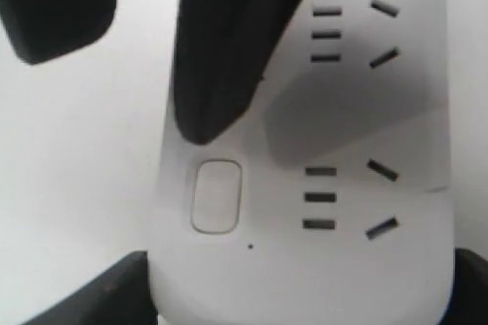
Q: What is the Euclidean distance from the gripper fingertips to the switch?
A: Approximately 3.8cm.
